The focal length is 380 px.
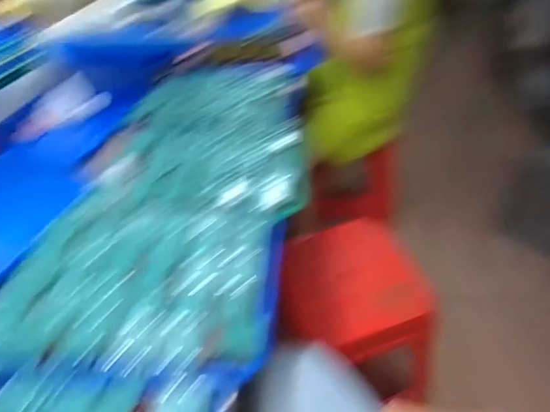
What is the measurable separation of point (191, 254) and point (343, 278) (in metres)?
0.625

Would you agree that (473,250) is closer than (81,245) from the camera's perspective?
No

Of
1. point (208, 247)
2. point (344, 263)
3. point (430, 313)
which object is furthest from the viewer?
point (344, 263)

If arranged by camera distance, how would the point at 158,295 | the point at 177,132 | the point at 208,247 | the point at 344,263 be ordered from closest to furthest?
the point at 158,295 → the point at 208,247 → the point at 177,132 → the point at 344,263

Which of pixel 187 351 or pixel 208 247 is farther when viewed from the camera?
pixel 208 247

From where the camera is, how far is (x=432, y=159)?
172.1cm

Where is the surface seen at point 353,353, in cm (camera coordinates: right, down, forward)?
(21.0, 39.1, 100.0)

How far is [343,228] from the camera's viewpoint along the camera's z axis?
1063 mm

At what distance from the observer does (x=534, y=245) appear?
1.374 meters

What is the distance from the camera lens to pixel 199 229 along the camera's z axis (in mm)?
535

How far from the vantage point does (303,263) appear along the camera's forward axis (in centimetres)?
110.8

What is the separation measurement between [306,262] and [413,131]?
101.9 cm

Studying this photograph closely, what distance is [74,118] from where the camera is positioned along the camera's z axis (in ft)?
2.893

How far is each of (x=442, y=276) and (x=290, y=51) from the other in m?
1.400

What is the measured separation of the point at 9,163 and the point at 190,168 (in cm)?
35.9

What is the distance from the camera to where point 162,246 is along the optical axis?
514 millimetres

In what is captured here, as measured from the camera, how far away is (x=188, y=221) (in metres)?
0.547

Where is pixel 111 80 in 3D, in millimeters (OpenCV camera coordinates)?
(-406, -312, 970)

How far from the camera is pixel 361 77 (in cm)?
105.8

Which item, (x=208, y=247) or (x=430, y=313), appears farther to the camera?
(x=430, y=313)

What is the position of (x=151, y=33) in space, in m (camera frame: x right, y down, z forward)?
(-0.385, -0.539, 1.210)

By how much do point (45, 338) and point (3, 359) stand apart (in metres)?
0.042

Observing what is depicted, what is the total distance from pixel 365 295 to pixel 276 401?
58.5cm
